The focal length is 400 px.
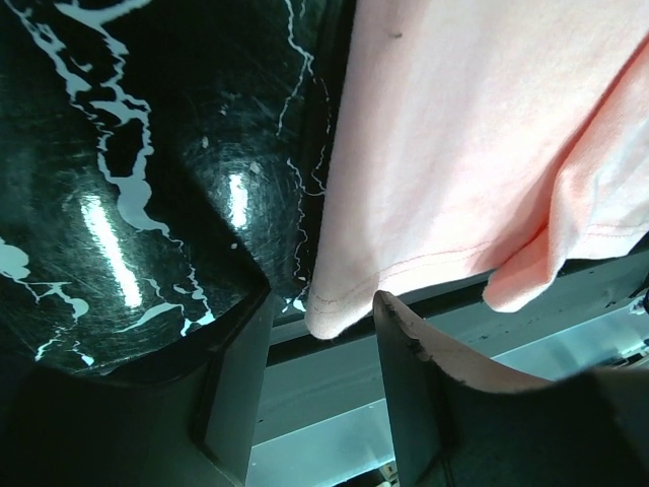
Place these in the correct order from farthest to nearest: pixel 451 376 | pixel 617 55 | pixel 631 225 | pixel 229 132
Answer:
1. pixel 631 225
2. pixel 617 55
3. pixel 229 132
4. pixel 451 376

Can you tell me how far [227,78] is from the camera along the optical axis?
0.274ft

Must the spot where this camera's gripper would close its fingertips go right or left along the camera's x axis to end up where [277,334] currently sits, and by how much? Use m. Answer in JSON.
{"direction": "left", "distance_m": 0.020}

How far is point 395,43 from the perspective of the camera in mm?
79

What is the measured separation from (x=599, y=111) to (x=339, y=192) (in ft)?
0.311

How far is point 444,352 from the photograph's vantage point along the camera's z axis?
87 millimetres

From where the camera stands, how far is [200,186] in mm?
102

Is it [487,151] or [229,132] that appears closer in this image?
[229,132]

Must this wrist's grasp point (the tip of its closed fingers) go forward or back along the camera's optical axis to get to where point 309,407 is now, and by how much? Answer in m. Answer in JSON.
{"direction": "forward", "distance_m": 0.118}

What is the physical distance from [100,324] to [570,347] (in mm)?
504

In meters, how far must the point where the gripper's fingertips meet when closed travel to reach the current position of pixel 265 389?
0.094

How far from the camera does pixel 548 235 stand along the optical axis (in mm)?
166

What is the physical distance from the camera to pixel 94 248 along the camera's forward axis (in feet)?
0.340

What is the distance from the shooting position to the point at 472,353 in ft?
0.288

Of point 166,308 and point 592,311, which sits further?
point 592,311

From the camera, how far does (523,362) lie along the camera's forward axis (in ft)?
1.387

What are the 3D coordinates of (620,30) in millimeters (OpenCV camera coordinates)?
(80, -59, 107)

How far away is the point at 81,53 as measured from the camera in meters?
0.070

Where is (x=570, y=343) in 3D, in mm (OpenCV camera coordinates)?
(277, 109, 444)

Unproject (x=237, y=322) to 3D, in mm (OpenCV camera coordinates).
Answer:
(-24, 20, 106)

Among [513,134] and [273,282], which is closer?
[513,134]

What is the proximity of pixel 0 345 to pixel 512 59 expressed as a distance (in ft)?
0.544

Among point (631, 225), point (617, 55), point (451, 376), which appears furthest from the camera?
point (631, 225)

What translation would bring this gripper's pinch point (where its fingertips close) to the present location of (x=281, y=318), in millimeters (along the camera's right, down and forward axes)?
(-17, 11, 21)

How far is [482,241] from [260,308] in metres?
0.095

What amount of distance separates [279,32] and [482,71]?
2.01 inches

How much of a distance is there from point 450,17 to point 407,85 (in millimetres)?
15
